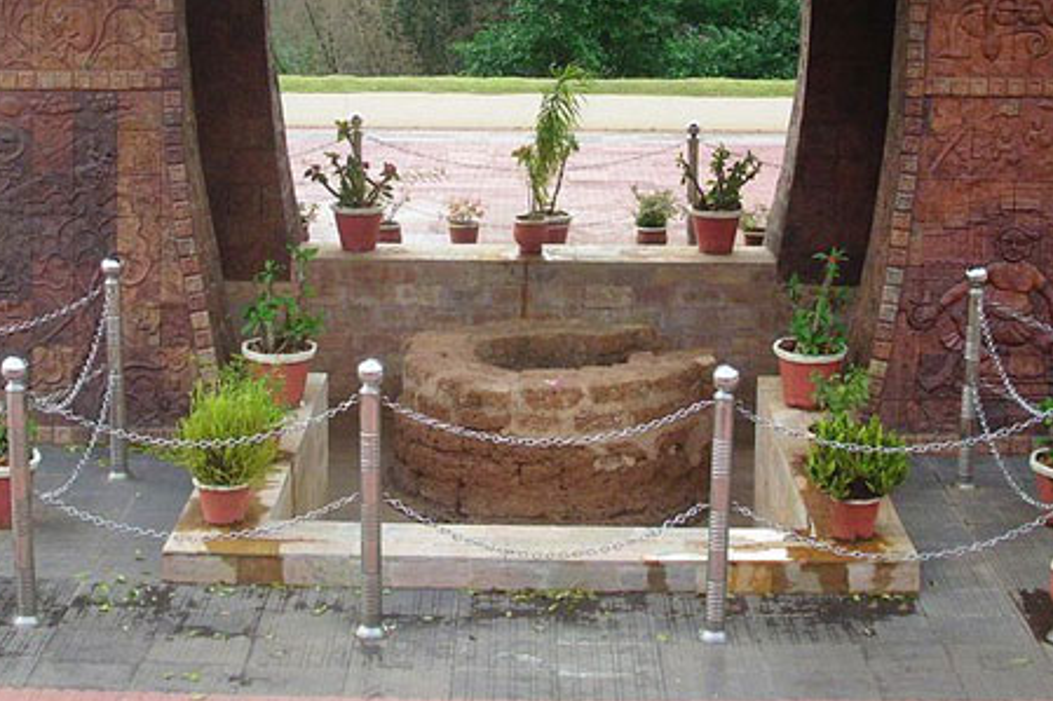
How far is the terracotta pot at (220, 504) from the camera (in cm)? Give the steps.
Opposite edges: (195, 496), (254, 496)
Real size ≈ 26.0 cm
Size in the image = 254 - 195 = 59 px
Focal length ≈ 1630 px
Distance from the camera = focal length * real size / size in the image = 1630 * 26.0 / 59 = 718.3 cm
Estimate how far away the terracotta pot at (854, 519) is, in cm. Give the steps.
Opposite edges: (818, 522), (879, 522)
Real size ≈ 25.9 cm
Size in the image = 879 - 818 = 61 px
Distance from the camera = focal length * real size / size in the image = 1630 * 25.9 / 61 = 692.1 cm
